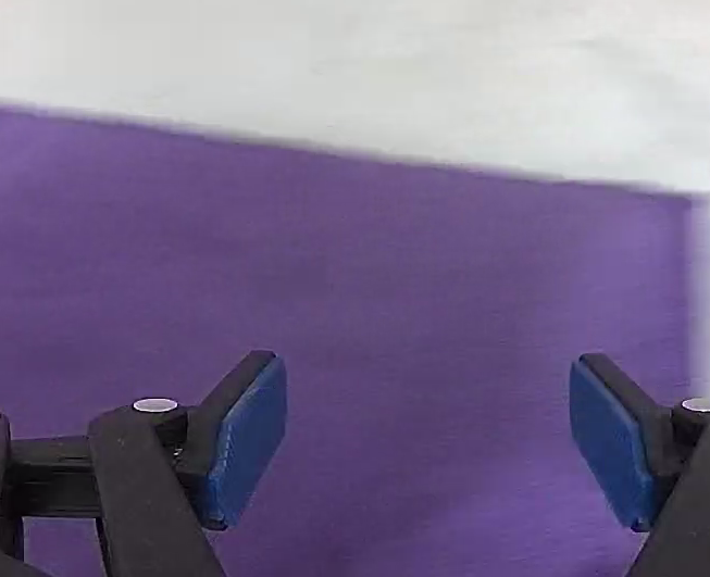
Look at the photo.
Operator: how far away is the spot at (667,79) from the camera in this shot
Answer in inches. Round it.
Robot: 12 in
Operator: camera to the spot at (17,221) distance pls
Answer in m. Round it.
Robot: 0.33 m
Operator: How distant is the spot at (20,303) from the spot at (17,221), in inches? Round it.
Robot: 2 in
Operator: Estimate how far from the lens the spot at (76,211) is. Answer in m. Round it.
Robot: 0.32 m
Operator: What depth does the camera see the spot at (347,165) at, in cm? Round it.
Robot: 31 cm
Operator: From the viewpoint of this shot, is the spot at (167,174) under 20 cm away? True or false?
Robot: false
